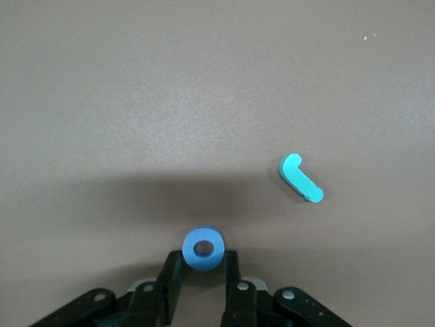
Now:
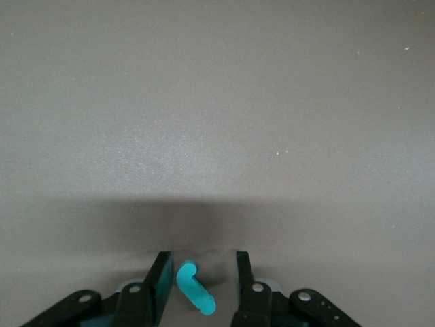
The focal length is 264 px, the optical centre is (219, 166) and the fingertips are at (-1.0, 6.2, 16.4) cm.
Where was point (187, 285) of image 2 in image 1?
[294, 175]
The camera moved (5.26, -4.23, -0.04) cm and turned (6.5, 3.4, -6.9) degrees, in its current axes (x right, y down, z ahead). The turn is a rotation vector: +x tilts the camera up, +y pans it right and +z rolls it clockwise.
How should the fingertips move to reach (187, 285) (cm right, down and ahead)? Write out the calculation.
Same point in image 1: (294, 175)
Lens distortion: small
Without the rotation = (294, 175) rotated by (-6.5, -3.4, 6.9) degrees = (275, 213)
Shift in x = 275 - 187 = 88 px
Pixels from centre = 275 - 219 = 56 px
Depth = (focal length * move right - pixels from centre * move ahead) / shift = (264 * 5.26 - 56 * (-0.04)) / 88 = (1388.64 - (-2.24)) / 88 = 1390.88 / 88 = 15.8 cm
Right of the camera = (x - centre x) * depth / focal length = (187 - 219) * 15.8 / 264 = -1.9 cm
Down from the camera = (y - centre y) * depth / focal length = (285 - 166) * 15.8 / 264 = 7.1 cm
From the fingertips = (right, down, depth) - fingertips = (-1.9, 7.1, 15.8) - (-1.0, 6.2, 16.4) = (-0.9, 0.9, -0.6) cm
If I closed now, would that point be between the fingertips? yes
